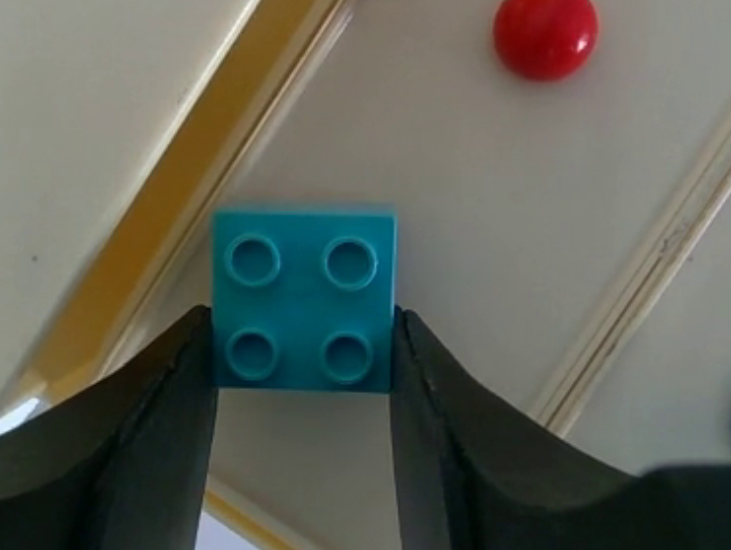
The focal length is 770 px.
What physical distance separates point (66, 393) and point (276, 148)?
0.065 m

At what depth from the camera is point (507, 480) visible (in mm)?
70

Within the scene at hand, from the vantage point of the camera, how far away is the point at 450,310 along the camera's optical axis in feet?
0.506

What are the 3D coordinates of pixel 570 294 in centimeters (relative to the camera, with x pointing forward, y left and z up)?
(15.4, -4.0, -0.4)

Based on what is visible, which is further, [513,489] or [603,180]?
[603,180]

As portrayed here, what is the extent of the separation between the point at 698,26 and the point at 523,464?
0.109m

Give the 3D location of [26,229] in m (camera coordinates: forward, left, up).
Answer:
(0.107, 0.048, 0.006)

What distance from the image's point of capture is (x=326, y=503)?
0.522 feet

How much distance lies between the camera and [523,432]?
88mm

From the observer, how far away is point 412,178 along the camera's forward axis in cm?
15.2

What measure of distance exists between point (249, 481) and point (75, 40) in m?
0.094

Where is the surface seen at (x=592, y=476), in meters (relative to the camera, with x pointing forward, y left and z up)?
(0.075, -0.022, -0.019)

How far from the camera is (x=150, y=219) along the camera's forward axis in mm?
153

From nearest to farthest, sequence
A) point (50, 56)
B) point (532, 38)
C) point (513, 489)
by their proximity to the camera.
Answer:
point (513, 489)
point (50, 56)
point (532, 38)

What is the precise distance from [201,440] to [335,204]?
0.053 m

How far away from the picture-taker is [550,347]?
0.507ft

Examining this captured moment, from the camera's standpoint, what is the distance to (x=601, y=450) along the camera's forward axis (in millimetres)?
156

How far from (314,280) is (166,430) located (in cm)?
4.3

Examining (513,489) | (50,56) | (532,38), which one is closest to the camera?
(513,489)

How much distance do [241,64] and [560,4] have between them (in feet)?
0.203

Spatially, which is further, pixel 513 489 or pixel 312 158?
pixel 312 158

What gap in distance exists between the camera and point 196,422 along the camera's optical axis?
0.390 feet

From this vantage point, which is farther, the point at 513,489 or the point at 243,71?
the point at 243,71
